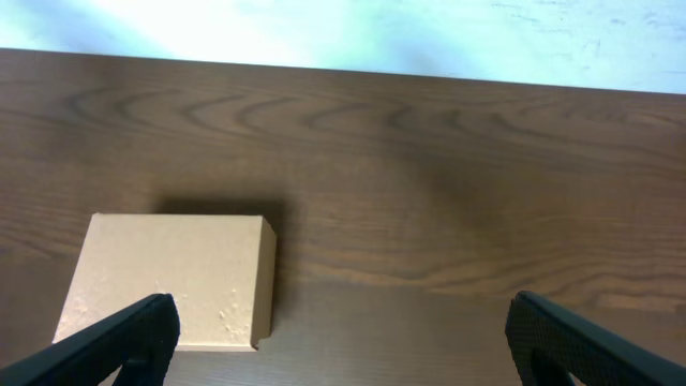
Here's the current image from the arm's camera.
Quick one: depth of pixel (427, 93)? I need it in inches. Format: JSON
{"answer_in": 22.6}

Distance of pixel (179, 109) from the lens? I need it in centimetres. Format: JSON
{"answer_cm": 56.7}

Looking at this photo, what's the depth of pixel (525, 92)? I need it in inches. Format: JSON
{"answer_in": 22.6}

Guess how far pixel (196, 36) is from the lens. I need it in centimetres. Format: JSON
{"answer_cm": 55.4}

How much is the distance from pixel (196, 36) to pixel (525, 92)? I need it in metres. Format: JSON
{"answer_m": 0.545}

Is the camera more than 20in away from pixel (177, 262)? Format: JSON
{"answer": false}

